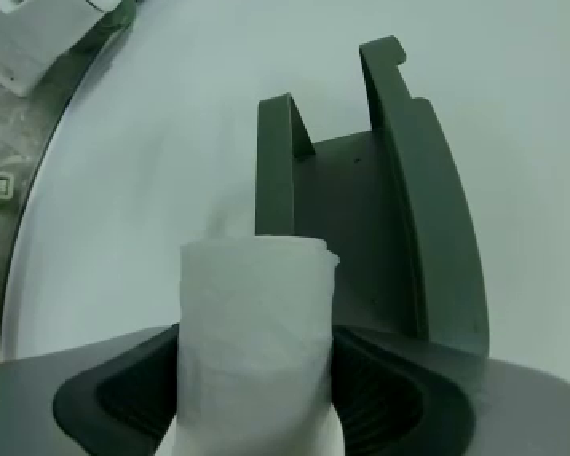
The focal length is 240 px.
**Question:** Identify whichever of the spot at [147, 193] and the holder at [379, 209] lies farther from the camera. Tell me briefly.
**Answer:** The spot at [147, 193], by depth.

**Question:** In this picture, how far from the camera is the spot at [337, 13], in cm? Tell me briefly.
**Answer:** It's roughly 26.7cm from the lens.

**Question:** Need the farther of the spot at [281, 362] and the spot at [246, 82] from the camera. Tell me briefly.
**Answer:** The farther one is the spot at [246, 82].

**Question:** depth check: the spot at [294, 39] vs the spot at [449, 192], which is farther
Tell me briefly.
**Answer:** It would be the spot at [294, 39].

**Question:** The spot at [288, 247] is how far from the camera, in cm? Tell me briefly.
**Answer:** Somewhere near 8.4cm.

